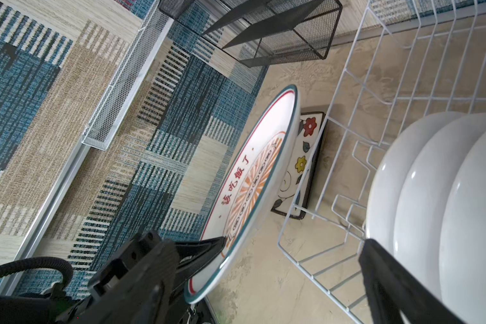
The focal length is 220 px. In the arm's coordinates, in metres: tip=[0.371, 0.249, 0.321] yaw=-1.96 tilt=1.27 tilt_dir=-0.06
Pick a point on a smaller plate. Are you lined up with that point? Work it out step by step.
Smaller plate: pixel (389, 180)
Spot straight below the gripper: (445, 287)
Error right in the image ~ 0.028 m (measured parallel to the ground, though from here the point appears left of the landing spot)
Error up in the image ~ 0.062 m
Image right, in the arm's axes = (cos(yaw), sin(yaw)) = (cos(-1.96), sin(-1.96)) = (-0.379, -0.925)
Image up, in the arm's axes = (-sin(yaw), cos(yaw)) = (0.925, -0.379)
Move = error right * image right + error up * image up = 0.028 * (-0.379, -0.925) + 0.062 * (0.925, -0.379) = (0.047, -0.049) m
Goal = tip + move = (0.371, 0.249) + (0.047, -0.049) = (0.418, 0.200) m
Length of the move = sqrt(0.047**2 + (-0.049)**2) = 0.068 m
Lined up (within 0.02 m)? 0.068 >= 0.02, so no
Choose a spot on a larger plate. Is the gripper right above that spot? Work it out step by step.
Larger plate: pixel (243, 180)
Spot straight below the gripper: (445, 287)
Error right in the image ~ -0.129 m
Error up in the image ~ 0.105 m
Image right, in the arm's axes = (cos(yaw), sin(yaw)) = (cos(-1.96), sin(-1.96)) = (-0.379, -0.925)
Image up, in the arm's axes = (-sin(yaw), cos(yaw)) = (0.925, -0.379)
Move = error right * image right + error up * image up = -0.129 * (-0.379, -0.925) + 0.105 * (0.925, -0.379) = (0.146, 0.080) m
Goal = tip + move = (0.371, 0.249) + (0.146, 0.080) = (0.517, 0.329) m
Length of the move = sqrt(0.146**2 + 0.080**2) = 0.166 m
Lined up (within 0.02 m)? 0.166 >= 0.02, so no
